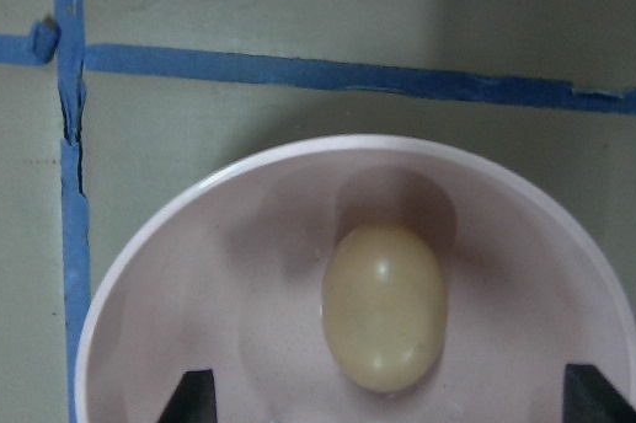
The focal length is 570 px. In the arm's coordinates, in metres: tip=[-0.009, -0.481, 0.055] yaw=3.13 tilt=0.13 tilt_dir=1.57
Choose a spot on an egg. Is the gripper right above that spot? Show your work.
Egg: pixel (384, 287)
Where the gripper would land: (379, 344)
Error right in the picture ≈ 0.002 m
Error up in the picture ≈ 0.017 m
Picture right, in the arm's axes = (cos(yaw), sin(yaw)) = (cos(3.13), sin(3.13)) = (-1.000, 0.012)
Picture up, in the arm's axes = (-sin(yaw), cos(yaw)) = (-0.012, -1.000)
Move = error right × picture right + error up × picture up = 0.002 × (-1.000, 0.012) + 0.017 × (-0.012, -1.000) = (-0.002, -0.017) m
Target = tip + move = (-0.009, -0.481) + (-0.002, -0.017) = (-0.011, -0.498) m
Length of the move = √((-0.002)² + (-0.017)²) = 0.017 m
Lined up (within 0.02 m)? 0.017 < 0.02, so yes
